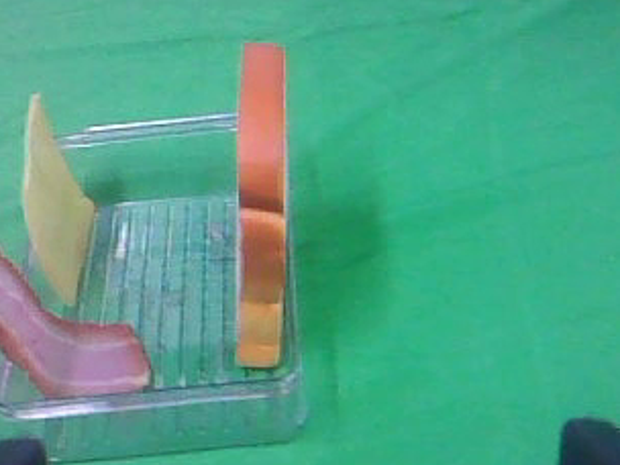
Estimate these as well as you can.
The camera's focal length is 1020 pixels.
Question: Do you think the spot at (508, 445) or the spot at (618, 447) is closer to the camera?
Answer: spot at (618, 447)

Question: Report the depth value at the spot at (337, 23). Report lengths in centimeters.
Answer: 69.2

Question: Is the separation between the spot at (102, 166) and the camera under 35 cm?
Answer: No

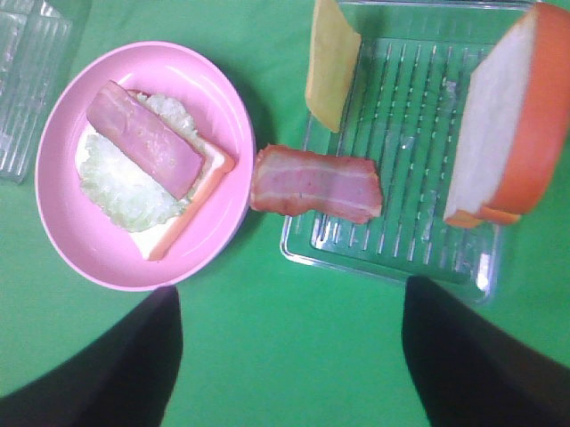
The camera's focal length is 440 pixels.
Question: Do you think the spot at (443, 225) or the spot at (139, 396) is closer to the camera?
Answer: spot at (139, 396)

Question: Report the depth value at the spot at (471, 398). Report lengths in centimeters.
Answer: 8.2

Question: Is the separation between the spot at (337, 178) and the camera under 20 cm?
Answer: No

